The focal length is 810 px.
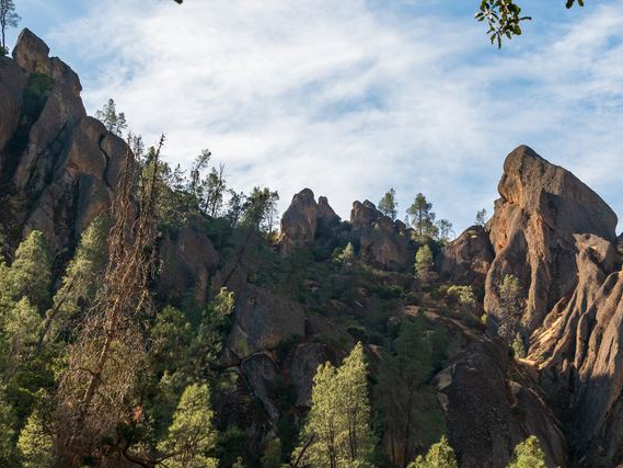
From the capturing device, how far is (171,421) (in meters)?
49.0

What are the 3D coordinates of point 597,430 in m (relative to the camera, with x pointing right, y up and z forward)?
(23.45, -16.13, 63.39)

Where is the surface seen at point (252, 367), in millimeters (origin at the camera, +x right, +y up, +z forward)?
(-4413, -10254, 62428)

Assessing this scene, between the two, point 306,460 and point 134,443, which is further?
point 306,460

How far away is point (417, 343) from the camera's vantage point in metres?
61.3

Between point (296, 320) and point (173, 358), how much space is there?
50.8 feet

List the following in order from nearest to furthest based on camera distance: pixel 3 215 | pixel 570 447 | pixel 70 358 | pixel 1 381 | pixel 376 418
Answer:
pixel 70 358, pixel 1 381, pixel 376 418, pixel 570 447, pixel 3 215

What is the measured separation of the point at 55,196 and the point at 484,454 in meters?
46.1

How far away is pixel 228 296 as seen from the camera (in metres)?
66.0

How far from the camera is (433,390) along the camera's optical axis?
61.3 meters

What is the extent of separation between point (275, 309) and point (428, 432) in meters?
18.0

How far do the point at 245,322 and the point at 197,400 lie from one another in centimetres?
2381

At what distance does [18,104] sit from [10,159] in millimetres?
6628

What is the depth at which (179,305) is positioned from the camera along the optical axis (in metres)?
71.5

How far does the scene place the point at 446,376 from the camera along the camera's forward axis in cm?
6496

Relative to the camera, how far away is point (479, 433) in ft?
195

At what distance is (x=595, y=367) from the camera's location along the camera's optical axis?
228 feet

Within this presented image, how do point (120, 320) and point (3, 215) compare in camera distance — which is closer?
point (120, 320)

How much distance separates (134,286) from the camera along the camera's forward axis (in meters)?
18.6

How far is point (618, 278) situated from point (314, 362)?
3331cm

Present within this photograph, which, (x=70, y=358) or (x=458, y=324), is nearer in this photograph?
(x=70, y=358)

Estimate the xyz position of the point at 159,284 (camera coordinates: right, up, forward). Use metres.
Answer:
(-13.10, -4.47, 72.74)

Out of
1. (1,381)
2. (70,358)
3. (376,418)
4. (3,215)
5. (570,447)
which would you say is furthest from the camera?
(3,215)
